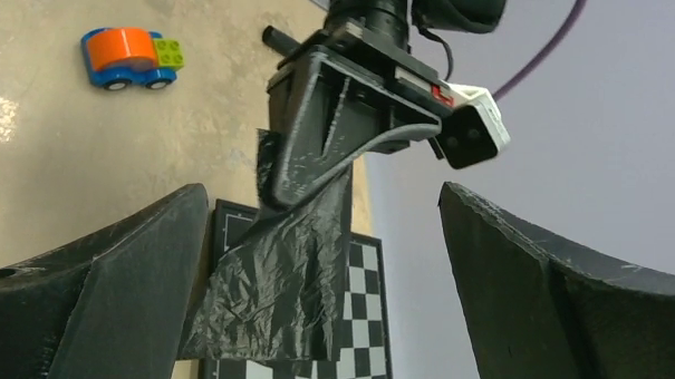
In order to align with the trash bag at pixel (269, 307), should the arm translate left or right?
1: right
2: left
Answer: 2
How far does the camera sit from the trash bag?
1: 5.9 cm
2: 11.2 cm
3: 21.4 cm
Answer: 3
